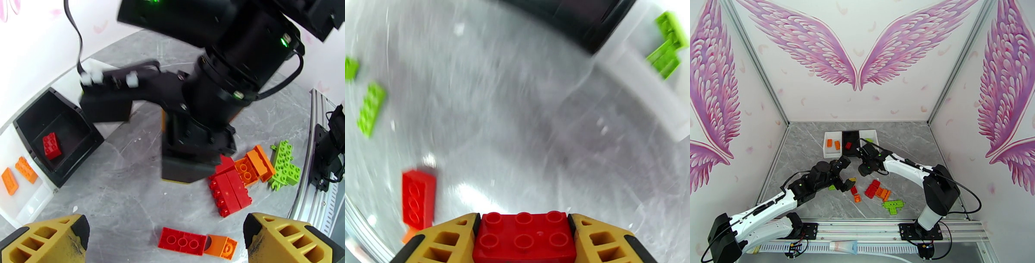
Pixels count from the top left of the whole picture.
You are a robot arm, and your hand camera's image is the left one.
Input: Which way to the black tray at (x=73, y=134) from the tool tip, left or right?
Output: Left!
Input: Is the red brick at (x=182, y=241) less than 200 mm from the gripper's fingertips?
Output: Yes
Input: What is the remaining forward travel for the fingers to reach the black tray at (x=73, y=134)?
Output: 24.8 cm forward.
